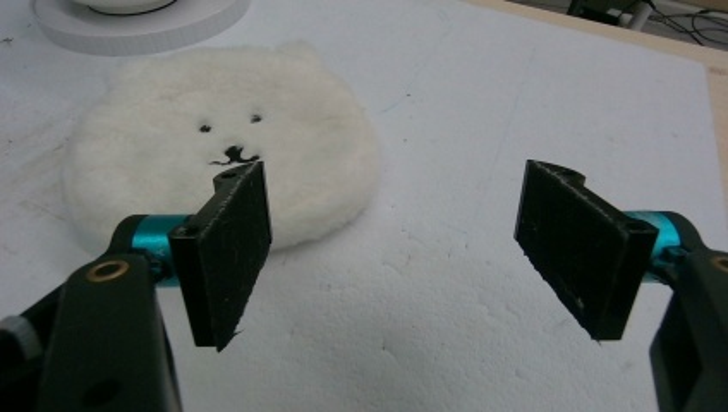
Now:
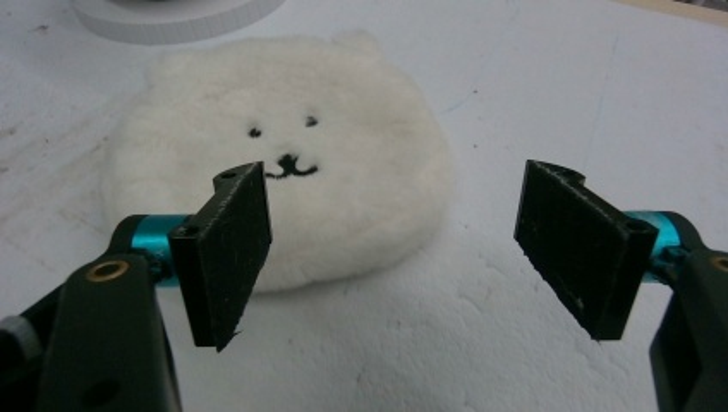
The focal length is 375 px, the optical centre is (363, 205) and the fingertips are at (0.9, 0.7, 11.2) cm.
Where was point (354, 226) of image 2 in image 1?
[286, 201]
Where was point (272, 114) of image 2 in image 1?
[221, 112]
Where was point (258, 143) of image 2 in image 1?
[208, 136]
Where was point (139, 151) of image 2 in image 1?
[98, 144]
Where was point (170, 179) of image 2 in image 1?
[127, 167]
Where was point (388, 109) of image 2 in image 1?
[323, 106]
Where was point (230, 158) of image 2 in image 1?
[182, 149]
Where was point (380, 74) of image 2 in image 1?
[316, 77]
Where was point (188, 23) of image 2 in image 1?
[148, 36]
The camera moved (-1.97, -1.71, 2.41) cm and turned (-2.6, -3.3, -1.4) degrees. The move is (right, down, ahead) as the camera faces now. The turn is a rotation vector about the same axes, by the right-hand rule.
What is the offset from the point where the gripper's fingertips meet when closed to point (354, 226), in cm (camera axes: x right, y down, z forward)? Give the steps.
Match in image 1: (286, 201)
Lens distortion: small
Without the rotation = (286, 201) rotated by (2.6, 3.3, 1.4) degrees = (308, 182)
Disparity in x = 308 - 354 = -46 px
Pixels from centre = 308 - 363 = -55 px
Depth = (focal length × move right - pixels from centre × move ahead) / disparity = (375 × (-1.97) - (-55) × 2.41) / (-46) = (-738.75 - (-132.55)) / (-46) = -606.2 / (-46) = 13.2 cm
Right of the camera = (x - centre x) × depth / focal length = (354 - 363) × 13.2 / 375 = -0.3 cm
Down from the camera = (y - centre y) × depth / focal length = (226 - 205) × 13.2 / 375 = 0.7 cm
Offset = (right, down, depth) - fingertips = (-0.3, 0.7, 13.2) - (0.9, 0.7, 11.2) = (-1.2, 0.0, 2.0) cm
Would the fingertips close on that exact spot? no
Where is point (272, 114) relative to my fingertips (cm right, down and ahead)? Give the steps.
Match in image 1: (221, 112)
Lens distortion: small
Without the rotation = (221, 112) rotated by (2.6, 3.3, 1.4) degrees = (246, 93)
Disparity in x = 246 - 272 = -26 px
Pixels from centre = 246 - 363 = -117 px
Depth = (focal length × move right - pixels from centre × move ahead) / disparity = (375 × (-1.97) - (-117) × 2.41) / (-26) = (-738.75 - (-281.97)) / (-26) = -456.78 / (-26) = 17.6 cm
Right of the camera = (x - centre x) × depth / focal length = (272 - 363) × 17.6 / 375 = -4.3 cm
Down from the camera = (y - centre y) × depth / focal length = (114 - 205) × 17.6 / 375 = -4.3 cm
Offset = (right, down, depth) - fingertips = (-4.3, -4.3, 17.6) - (0.9, 0.7, 11.2) = (-5.2, -5.0, 6.4) cm
Would the fingertips close on that exact spot? no
